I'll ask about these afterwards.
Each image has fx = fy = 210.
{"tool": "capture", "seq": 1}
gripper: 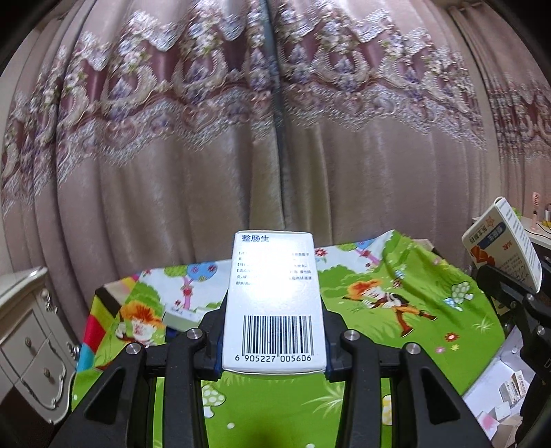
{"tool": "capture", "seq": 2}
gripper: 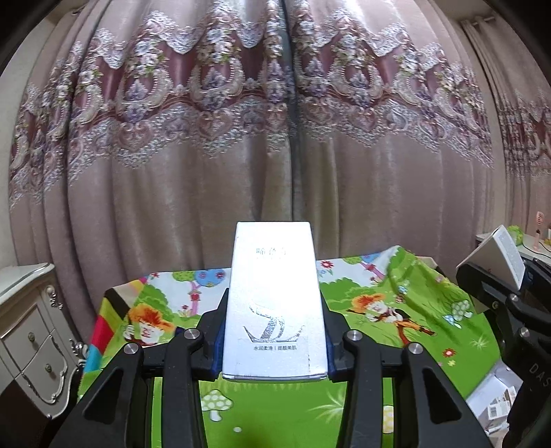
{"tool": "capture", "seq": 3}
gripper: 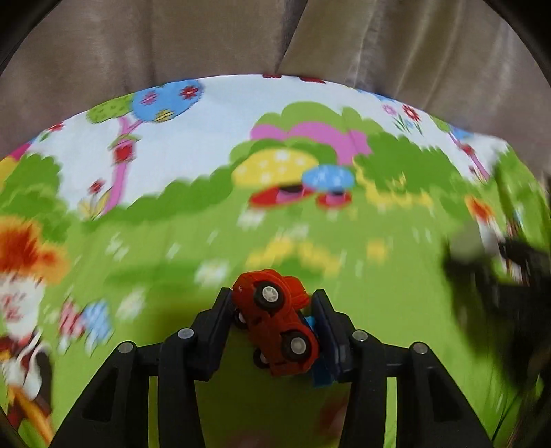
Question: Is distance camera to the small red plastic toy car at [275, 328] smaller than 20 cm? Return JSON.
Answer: {"answer": true}

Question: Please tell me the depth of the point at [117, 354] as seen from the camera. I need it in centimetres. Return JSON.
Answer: {"answer_cm": 5.6}

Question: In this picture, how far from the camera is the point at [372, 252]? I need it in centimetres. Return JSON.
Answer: {"answer_cm": 15.3}

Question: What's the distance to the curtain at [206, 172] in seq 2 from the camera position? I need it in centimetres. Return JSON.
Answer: {"answer_cm": 59.0}

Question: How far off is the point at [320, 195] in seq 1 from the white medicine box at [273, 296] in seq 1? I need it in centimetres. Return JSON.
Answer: {"answer_cm": 61.9}

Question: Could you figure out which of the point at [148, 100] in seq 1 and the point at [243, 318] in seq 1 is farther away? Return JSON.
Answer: {"answer": "point at [148, 100] in seq 1"}

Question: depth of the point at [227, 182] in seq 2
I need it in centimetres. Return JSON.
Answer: {"answer_cm": 61.1}

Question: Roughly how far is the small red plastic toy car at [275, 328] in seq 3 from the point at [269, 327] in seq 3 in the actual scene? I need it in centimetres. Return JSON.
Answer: {"answer_cm": 0.3}

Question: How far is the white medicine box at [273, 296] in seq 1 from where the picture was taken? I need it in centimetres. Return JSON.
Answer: {"answer_cm": 8.6}

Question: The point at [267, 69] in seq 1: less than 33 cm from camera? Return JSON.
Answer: {"answer": false}

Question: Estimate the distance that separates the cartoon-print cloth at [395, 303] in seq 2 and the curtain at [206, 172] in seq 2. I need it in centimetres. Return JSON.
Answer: {"answer_cm": 67.3}

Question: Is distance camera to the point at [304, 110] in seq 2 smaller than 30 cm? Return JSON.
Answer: {"answer": false}

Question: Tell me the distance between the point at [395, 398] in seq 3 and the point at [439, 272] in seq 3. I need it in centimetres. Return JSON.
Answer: {"answer_cm": 11.5}

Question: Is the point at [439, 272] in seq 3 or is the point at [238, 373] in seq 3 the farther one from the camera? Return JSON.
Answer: {"answer": "point at [439, 272] in seq 3"}

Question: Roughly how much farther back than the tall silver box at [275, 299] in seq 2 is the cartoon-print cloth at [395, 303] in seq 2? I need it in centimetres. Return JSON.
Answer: {"answer_cm": 42.0}

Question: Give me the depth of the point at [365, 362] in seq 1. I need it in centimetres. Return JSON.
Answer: {"answer_cm": 6.1}

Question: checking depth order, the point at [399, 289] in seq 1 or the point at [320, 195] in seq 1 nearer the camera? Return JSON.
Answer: {"answer": "point at [399, 289] in seq 1"}

